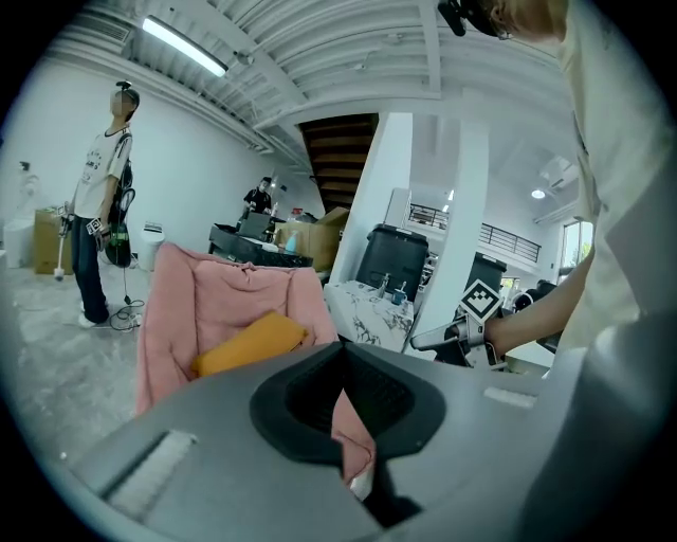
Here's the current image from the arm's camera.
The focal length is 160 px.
**Which has the lower depth value, the surface at (405, 288) or the surface at (412, 227)?**
the surface at (405, 288)

**Which has the lower depth value, the surface at (239, 130) or the surface at (322, 220)?**
the surface at (322, 220)

**Which has the lower depth value, the surface at (340, 195) or the surface at (314, 142)?**
the surface at (314, 142)

**Does the surface at (280, 338) lie beyond 100 centimeters of the camera?**
nope

**Estimate the true distance between the surface at (314, 142) and the surface at (239, 130).**
about 142 centimeters

